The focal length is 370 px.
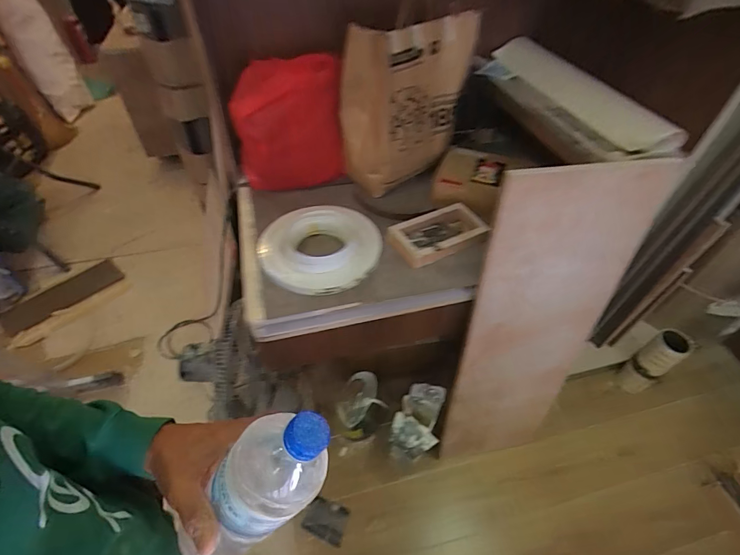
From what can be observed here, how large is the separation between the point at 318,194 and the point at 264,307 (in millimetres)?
413

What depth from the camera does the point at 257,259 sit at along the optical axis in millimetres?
835

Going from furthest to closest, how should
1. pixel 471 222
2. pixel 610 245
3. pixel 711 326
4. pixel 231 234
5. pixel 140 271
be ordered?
pixel 140 271 > pixel 711 326 > pixel 231 234 > pixel 471 222 > pixel 610 245

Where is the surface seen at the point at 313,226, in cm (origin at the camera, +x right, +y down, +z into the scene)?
(-13.9, -12.5, 91.7)

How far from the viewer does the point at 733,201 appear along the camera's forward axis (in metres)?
1.140

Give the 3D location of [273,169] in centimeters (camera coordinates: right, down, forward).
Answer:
(-24.8, -27.7, 95.7)

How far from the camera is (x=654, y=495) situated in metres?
1.302

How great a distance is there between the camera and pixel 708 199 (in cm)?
111.7

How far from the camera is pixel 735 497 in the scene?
4.128ft

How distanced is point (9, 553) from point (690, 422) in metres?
2.012

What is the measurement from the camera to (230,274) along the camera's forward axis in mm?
1311

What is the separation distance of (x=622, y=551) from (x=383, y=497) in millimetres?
777

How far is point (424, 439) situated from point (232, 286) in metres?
0.818

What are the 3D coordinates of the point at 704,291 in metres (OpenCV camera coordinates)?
(1.344, 0.057, 1.501)

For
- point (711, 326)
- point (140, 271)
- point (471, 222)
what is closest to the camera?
point (471, 222)

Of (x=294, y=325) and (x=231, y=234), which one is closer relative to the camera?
(x=294, y=325)

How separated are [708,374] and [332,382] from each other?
5.553 feet

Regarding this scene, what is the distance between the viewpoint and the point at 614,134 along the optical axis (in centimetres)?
111.3

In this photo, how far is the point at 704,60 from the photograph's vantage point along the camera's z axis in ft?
2.733

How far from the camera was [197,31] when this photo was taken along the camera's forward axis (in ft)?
3.377

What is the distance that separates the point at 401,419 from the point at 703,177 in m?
1.132

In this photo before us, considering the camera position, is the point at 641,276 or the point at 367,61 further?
the point at 641,276

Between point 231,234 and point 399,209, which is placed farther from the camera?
point 231,234
